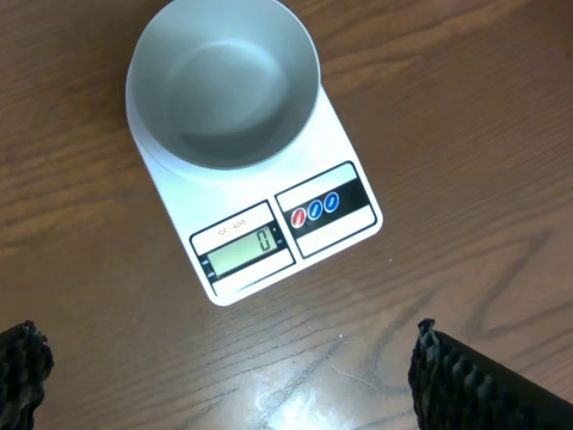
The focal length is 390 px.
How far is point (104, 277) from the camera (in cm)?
31.4
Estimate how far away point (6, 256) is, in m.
0.31
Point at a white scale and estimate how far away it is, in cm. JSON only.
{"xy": [266, 216], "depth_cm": 30.1}
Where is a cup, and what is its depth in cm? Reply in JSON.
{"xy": [223, 78], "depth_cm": 28.7}
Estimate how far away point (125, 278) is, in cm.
31.4
